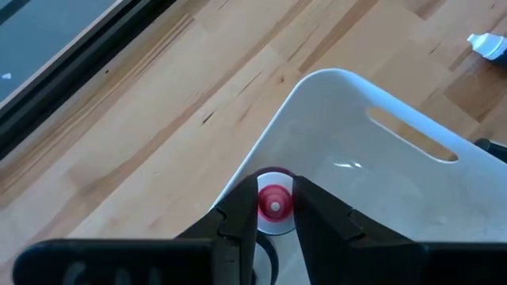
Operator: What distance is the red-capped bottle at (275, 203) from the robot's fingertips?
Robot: 1.1 cm
